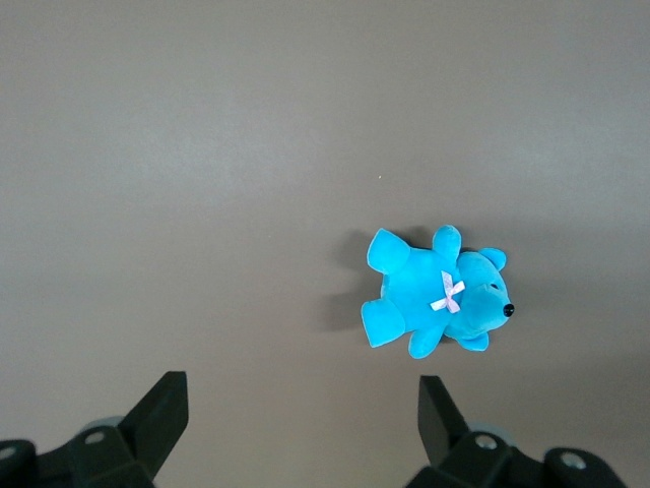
Find the distance between the point at (380, 268) and the camera. Report lengths in centimetres. -> approx. 52.3 centimetres
At what distance from the camera does the point at (540, 389) appear in centimetres? -> approx. 56.1 centimetres
Let me know the depth of the point at (138, 470). Report lengths in centimetres. -> approx. 8.4 centimetres
Say whether the point at (455, 125) sits closer to the lens than the point at (463, 426) does. Write 1 for yes and 0 for no. -> 0
What's the depth to the point at (160, 357) in centimetres? -> approx. 58.4 centimetres
Along the viewing direction, how far away is the point at (208, 442) in centimetres? -> approx. 60.2 centimetres
